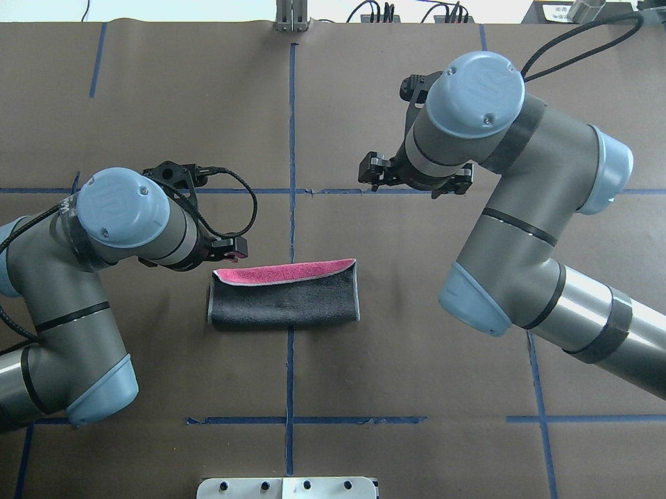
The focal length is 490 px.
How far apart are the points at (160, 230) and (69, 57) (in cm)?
71.5
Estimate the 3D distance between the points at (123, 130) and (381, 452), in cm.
74.0
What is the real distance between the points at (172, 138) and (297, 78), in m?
0.279
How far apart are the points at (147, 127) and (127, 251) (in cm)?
51.6
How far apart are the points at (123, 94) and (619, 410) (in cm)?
104.6
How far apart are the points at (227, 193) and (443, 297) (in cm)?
51.8
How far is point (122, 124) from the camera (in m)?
0.942
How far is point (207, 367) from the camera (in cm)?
78.7
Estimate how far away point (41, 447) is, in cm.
73.8
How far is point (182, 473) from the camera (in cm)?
73.1
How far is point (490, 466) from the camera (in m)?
0.736
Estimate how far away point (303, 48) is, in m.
1.019
